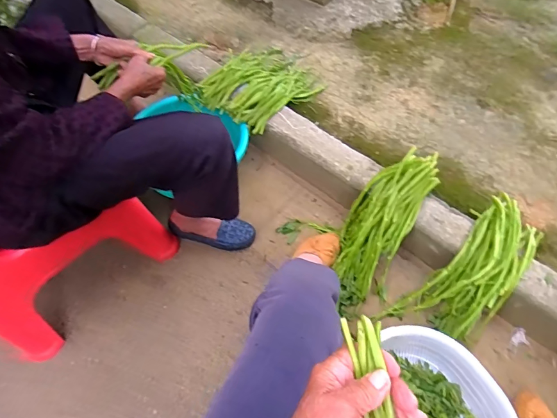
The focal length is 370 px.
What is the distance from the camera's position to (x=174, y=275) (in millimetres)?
941

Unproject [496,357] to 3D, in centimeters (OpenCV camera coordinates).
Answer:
(47.6, 32.4, 80.8)

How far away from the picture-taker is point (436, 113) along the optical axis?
108.7 centimetres

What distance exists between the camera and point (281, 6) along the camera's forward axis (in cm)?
141.2

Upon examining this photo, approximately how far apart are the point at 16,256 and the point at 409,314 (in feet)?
2.665

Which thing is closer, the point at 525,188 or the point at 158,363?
the point at 158,363

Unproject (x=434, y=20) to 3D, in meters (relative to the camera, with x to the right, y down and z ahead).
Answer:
(0.583, -0.702, 1.379)

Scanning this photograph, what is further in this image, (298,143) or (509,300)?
(298,143)

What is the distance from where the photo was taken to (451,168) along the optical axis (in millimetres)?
978

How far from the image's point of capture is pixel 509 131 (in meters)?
1.058

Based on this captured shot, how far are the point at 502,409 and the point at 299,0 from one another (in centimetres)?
141.0

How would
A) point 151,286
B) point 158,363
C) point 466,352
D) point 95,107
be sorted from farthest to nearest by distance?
point 151,286 → point 158,363 → point 466,352 → point 95,107

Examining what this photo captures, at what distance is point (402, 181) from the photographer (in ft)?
2.638

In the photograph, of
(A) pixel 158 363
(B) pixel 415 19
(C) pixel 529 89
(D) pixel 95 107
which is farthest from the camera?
(B) pixel 415 19

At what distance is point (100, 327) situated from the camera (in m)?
0.885

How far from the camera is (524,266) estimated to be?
0.753 m

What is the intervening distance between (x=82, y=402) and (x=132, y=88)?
66.7cm

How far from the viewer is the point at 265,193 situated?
1061mm

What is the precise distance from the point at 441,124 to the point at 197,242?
76.4 centimetres

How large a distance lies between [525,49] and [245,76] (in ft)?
3.184

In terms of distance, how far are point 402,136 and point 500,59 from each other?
0.525 meters

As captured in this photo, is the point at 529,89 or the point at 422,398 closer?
the point at 422,398

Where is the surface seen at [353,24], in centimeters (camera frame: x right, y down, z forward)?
(27.0, -66.3, 133.1)
